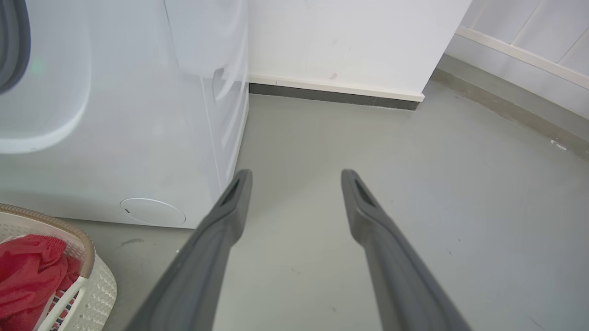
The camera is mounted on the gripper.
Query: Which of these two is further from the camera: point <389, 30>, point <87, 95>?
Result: point <389, 30>
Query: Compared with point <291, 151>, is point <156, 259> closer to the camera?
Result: Yes.
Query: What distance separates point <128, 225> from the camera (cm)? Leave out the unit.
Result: 48.6
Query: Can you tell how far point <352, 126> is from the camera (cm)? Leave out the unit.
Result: 83.6
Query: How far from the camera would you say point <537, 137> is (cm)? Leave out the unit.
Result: 94.1
